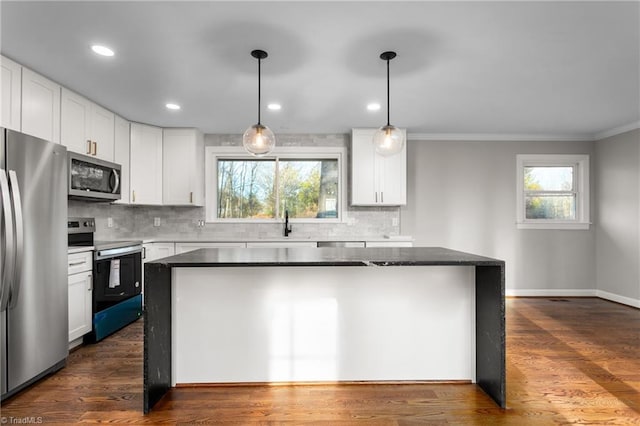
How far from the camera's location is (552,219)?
4.93 metres

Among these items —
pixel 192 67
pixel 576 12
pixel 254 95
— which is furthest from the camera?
pixel 254 95

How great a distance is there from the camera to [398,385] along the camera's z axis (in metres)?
2.25

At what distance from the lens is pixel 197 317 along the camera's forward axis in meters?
2.23

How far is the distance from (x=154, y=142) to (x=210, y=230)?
1.37m

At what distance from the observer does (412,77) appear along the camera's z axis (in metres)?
2.88

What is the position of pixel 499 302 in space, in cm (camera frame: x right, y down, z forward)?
(103, 52, 196)

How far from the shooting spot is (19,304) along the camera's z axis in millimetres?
2168

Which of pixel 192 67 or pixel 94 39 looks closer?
pixel 94 39

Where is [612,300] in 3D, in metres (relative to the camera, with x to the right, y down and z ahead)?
(3.95, 1.18, 4.60)

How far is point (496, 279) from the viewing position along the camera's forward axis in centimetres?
201

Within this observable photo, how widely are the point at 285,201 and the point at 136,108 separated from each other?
212 centimetres

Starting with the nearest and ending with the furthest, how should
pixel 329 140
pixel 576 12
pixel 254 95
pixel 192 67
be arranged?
1. pixel 576 12
2. pixel 192 67
3. pixel 254 95
4. pixel 329 140

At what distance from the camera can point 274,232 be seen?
4.82m

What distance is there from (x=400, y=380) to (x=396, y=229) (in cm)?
276

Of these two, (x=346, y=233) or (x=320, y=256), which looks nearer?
(x=320, y=256)

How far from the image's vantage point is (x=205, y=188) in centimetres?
478

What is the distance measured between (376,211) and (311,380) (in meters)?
2.94

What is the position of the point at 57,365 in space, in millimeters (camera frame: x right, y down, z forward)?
(-1928, 1120, 2500)

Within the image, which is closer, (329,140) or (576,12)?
(576,12)

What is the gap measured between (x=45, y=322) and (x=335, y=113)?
10.5 ft

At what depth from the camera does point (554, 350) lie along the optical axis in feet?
9.34

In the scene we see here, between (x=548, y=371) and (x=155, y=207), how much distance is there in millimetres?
4726
